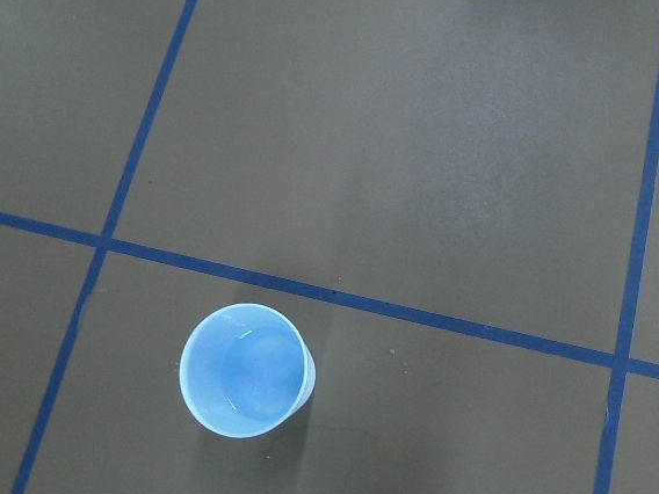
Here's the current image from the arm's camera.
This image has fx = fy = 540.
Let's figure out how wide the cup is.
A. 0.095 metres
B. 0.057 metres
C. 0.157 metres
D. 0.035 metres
A
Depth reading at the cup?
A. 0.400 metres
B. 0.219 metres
A
